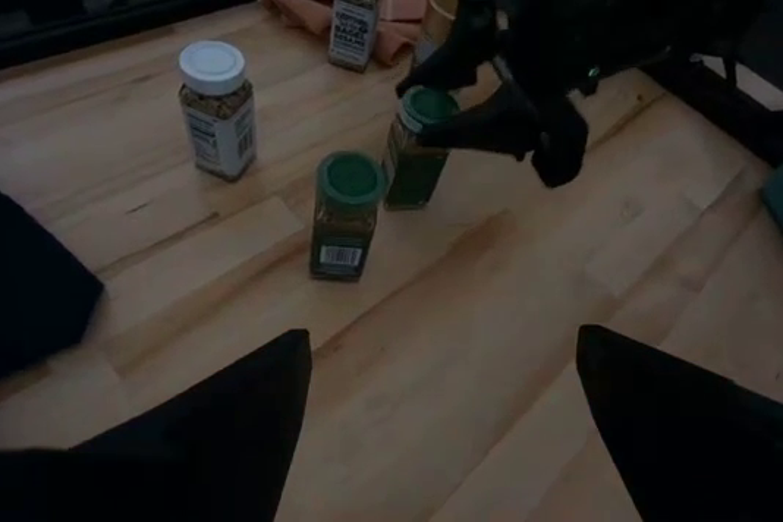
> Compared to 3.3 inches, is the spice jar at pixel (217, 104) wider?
No
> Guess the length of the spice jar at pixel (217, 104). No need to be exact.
Around 4 inches long.
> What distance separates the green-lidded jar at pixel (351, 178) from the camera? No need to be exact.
I'd estimate 12 inches.
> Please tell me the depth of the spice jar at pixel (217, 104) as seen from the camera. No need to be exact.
I'd estimate 14 inches.
